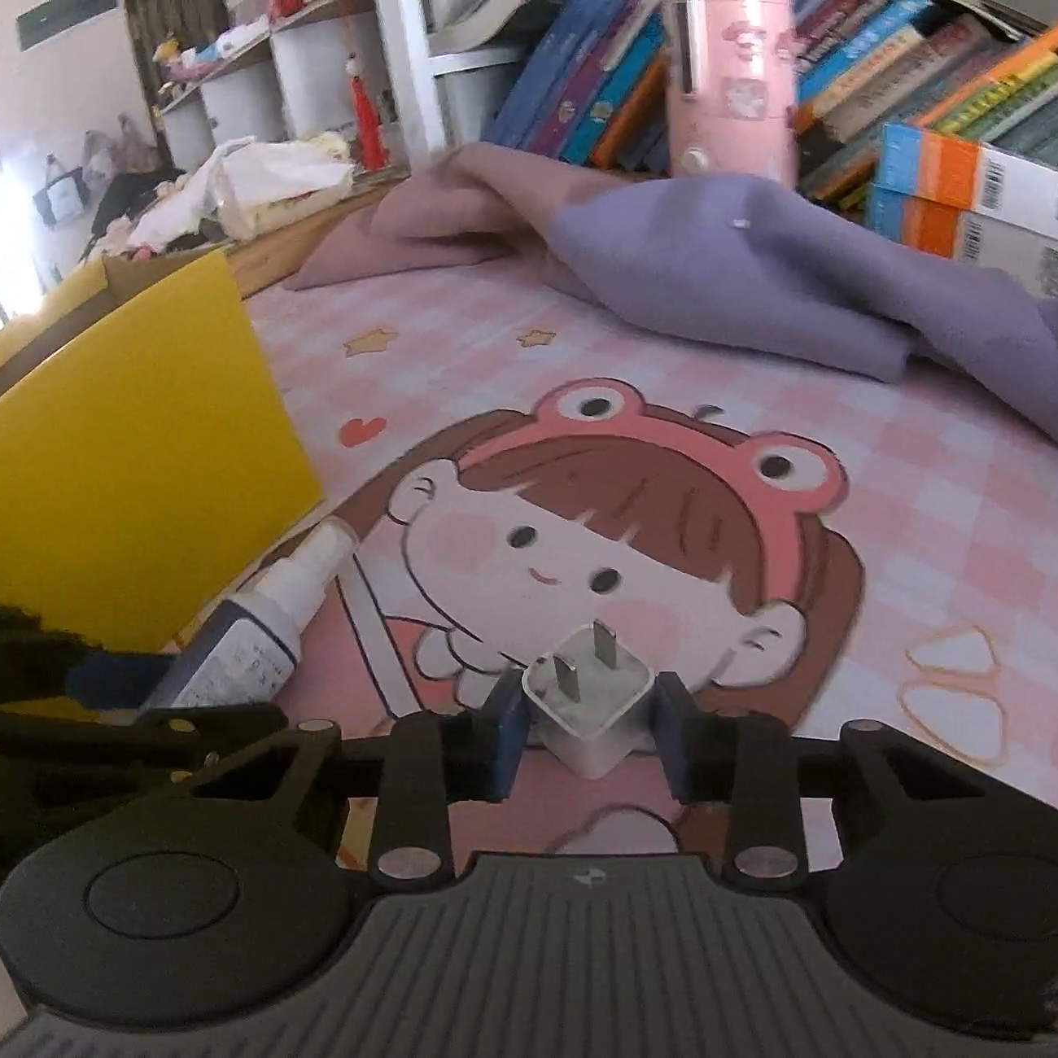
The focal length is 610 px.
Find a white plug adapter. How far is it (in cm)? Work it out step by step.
Position in the image: (587, 708)
Edge pixels: (549, 751), (635, 657)
Size in pixels = sqrt((635 - 549)**2 + (751 - 657)**2) = 127 px
True size ~ 2.8 cm
Depth = focal length * true size / size in pixels = 610 * 2.8 / 127 = 13.4 cm
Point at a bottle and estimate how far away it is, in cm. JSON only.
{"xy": [256, 627], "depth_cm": 15.5}
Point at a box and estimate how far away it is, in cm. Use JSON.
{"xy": [120, 455], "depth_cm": 15.5}
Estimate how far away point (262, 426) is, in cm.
20.1
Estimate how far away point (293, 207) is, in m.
0.428
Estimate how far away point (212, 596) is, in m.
0.207
